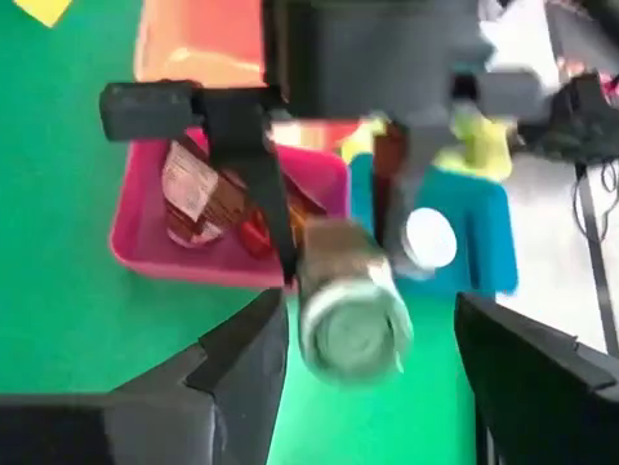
(1) what is distance of the teal tray near (494, 246) to the camera
I need it in cm.
Solution: 44.4cm.
(2) What's the distance from my viewpoint to the point near (431, 238)? I need it in cm.
Solution: 33.6cm.
(3) Work out which of the point at (461, 305) and the point at (85, 265) is closer to the camera.
Solution: The point at (461, 305).
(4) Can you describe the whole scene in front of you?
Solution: A bright green surface holds several colourful open containers, including a pink one with brown and red items inside and a blue one with a round white object in it. Dark gripper parts reach in from the edges, and a blurry cylindrical object with a pale round end is in the middle. A pale floor or surface with a dark cable is visible on the right.
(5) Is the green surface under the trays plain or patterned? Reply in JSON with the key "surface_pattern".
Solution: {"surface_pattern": "plain"}
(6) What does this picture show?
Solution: It shows a blurry close-up of a cylindrical object with a pale round end among dark gripper parts, above a green surface with colourful containers.
(7) How far off is the point at (241, 402) from whoever took this picture? I need it in cm.
Solution: 7.0cm.
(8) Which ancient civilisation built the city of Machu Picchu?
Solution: The Inca
